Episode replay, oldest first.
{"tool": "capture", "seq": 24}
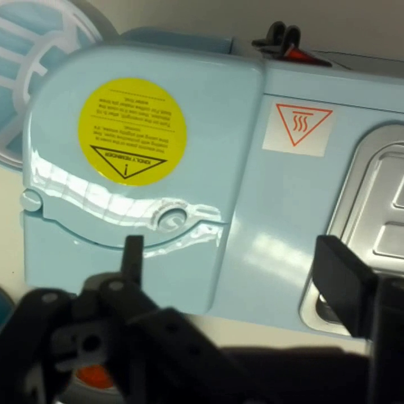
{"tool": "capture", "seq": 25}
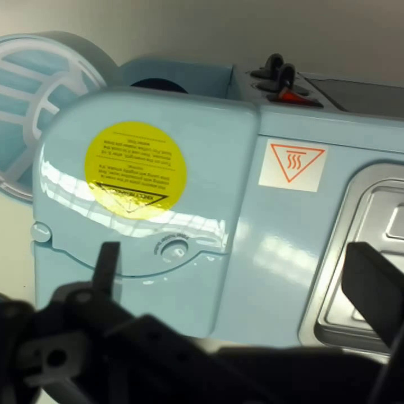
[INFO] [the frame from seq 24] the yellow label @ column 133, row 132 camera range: 0.242 metres.
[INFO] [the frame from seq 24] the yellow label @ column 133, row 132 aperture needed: 0.065 metres.
